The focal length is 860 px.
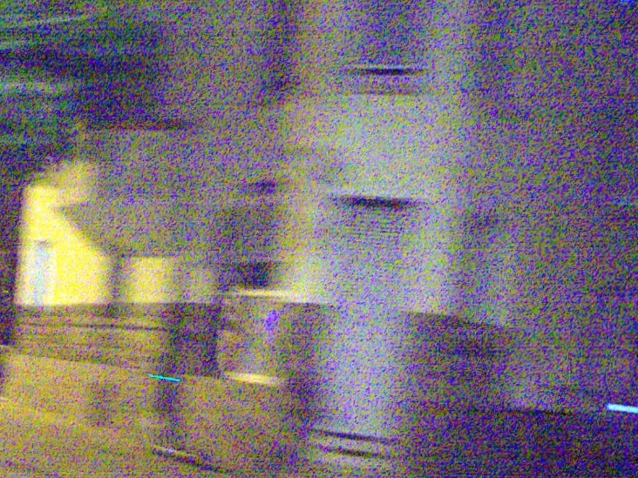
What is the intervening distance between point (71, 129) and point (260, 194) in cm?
667

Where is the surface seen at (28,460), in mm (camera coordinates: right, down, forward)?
(-3725, 2749, 10562)

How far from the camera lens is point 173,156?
13820mm

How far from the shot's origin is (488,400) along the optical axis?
479 inches

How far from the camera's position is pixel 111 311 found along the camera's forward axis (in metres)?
15.2

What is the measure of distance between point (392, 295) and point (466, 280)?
1154 mm

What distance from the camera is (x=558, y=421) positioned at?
13.4m

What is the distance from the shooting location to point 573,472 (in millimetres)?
13878

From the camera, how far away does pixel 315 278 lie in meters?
11.5

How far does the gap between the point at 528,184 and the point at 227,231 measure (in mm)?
4196

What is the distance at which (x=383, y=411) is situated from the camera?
37.6 ft

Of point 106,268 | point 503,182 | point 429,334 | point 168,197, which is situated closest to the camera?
point 429,334

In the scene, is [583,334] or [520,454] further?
[583,334]

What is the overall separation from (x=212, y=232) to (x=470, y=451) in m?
4.77

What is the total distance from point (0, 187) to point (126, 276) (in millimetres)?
8713

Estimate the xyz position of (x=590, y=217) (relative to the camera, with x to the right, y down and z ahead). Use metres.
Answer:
(3.96, -0.26, 14.38)

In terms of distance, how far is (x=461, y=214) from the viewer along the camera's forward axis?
11.8 m

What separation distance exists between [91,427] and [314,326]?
5.53 meters

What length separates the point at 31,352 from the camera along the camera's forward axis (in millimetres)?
17629

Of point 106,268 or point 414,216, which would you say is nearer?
point 414,216

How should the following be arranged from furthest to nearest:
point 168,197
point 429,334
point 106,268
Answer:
1. point 106,268
2. point 168,197
3. point 429,334

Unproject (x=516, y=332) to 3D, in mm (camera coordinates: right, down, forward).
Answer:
(2644, 1268, 12760)

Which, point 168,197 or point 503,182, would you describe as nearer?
point 503,182
